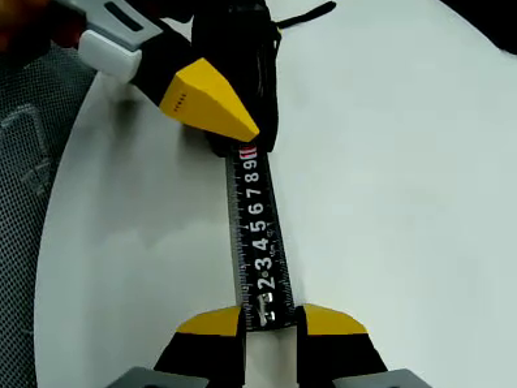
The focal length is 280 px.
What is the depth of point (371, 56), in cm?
22.0
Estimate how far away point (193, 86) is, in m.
0.120
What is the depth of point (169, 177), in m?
0.167
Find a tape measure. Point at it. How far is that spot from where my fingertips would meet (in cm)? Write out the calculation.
Where the fingertips would meet: pixel (280, 294), depth ≈ 12.5 cm
Tape measure: pixel (259, 257), depth ≈ 11.5 cm
Forward = object depth - fingertip depth = 11.5 - 12.5 = -1.0 cm
Right of the fingertips ≈ -0.9 cm
Down from the fingertips ≈ -2.4 cm
Distance = sqrt(forward^2 + right^2 + down^2) = sqrt((-1.0)^2 + (-0.9)^2 + (-2.4)^2) = 2.8 cm
